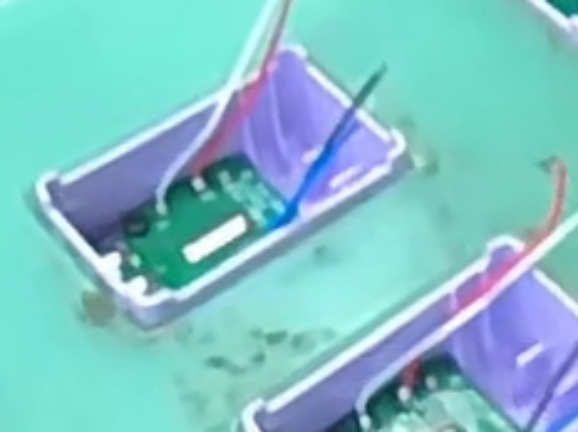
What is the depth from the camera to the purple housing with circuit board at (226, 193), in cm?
15.8
